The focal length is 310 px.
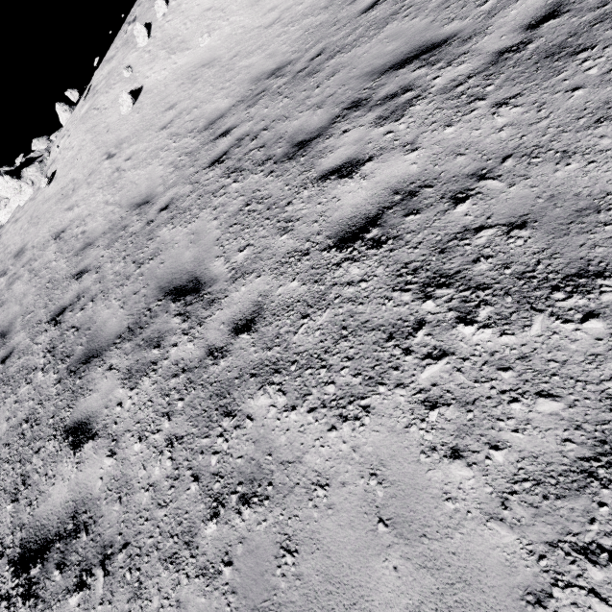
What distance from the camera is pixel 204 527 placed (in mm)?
2076

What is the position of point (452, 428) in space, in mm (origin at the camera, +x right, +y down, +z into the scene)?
(769, 637, 1608)

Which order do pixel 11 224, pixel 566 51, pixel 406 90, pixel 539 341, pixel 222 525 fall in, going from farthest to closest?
pixel 11 224
pixel 406 90
pixel 566 51
pixel 222 525
pixel 539 341

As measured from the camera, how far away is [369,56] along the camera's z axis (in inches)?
182

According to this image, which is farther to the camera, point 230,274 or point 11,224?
point 11,224

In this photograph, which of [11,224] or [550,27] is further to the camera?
[11,224]

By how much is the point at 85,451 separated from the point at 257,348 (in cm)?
220

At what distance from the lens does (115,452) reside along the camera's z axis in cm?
294

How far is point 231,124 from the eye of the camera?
645 cm

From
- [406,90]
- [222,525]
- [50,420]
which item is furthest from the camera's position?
[50,420]

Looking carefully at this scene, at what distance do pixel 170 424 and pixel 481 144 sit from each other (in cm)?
363

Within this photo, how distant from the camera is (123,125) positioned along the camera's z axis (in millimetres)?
10249

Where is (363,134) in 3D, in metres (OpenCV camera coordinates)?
(0.67, -2.01, 3.59)

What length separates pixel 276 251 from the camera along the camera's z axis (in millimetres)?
3311

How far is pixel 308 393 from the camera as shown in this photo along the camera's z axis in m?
2.19

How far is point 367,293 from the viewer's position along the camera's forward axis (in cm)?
239

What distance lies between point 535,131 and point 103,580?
15.2ft

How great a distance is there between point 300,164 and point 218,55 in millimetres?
8333

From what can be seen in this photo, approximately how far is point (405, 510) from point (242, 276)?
2595 millimetres

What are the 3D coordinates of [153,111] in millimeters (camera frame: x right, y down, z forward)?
(-4756, -6047, 9563)

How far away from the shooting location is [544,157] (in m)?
2.17

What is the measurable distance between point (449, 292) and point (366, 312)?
0.58 meters

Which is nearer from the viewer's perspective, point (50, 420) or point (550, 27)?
point (550, 27)
